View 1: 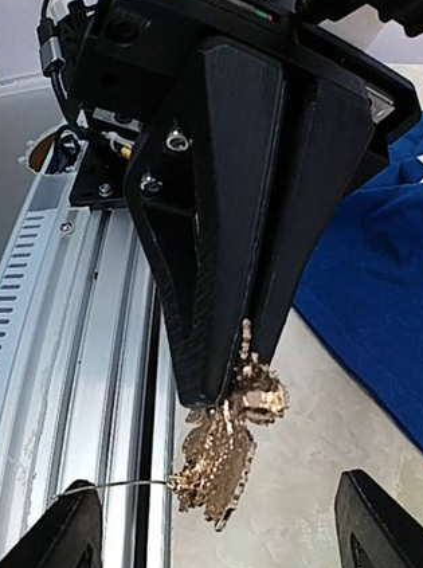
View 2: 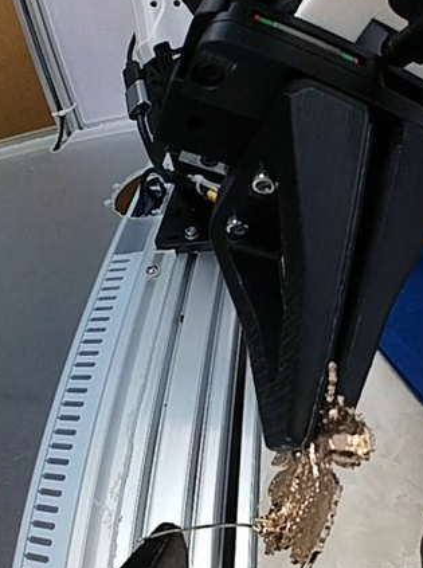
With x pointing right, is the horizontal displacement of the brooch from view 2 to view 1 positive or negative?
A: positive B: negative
B
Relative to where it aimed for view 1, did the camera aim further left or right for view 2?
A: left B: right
A
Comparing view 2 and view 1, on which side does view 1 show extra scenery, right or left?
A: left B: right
B
